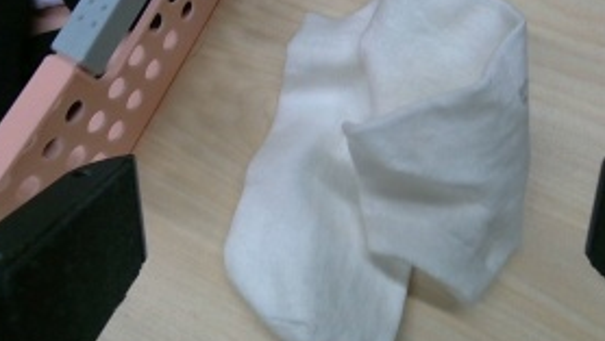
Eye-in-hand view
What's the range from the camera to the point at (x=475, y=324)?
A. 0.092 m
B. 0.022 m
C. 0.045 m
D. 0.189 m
D
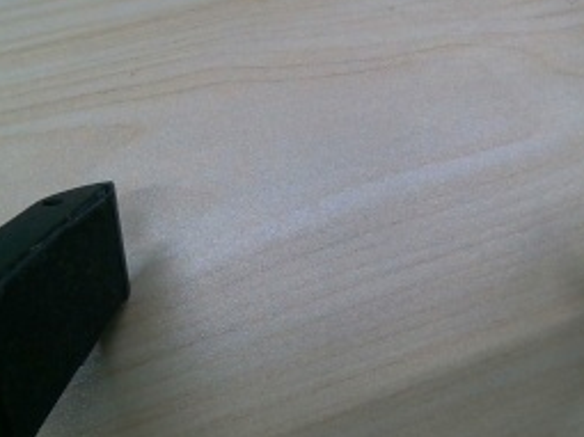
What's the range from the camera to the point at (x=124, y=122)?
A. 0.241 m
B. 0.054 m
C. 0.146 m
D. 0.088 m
C
